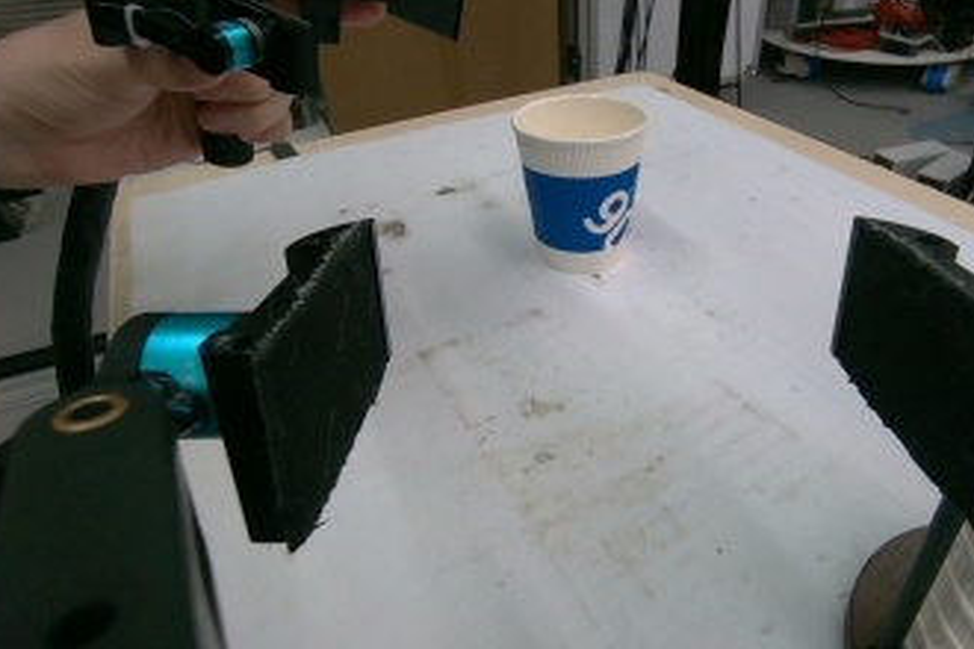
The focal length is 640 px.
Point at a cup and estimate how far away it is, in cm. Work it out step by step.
Position in the image: (600, 122)
Edges: (578, 95), (578, 272)
Size in pixels = 272 - 95 = 177 px
Physical size ~ 11.1 cm
Distance from the camera = focal length * physical size / size in pixels = 640 * 11.1 / 177 = 40.1 cm
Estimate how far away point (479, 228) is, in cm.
45.8
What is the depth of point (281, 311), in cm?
7.8
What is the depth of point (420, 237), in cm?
45.0
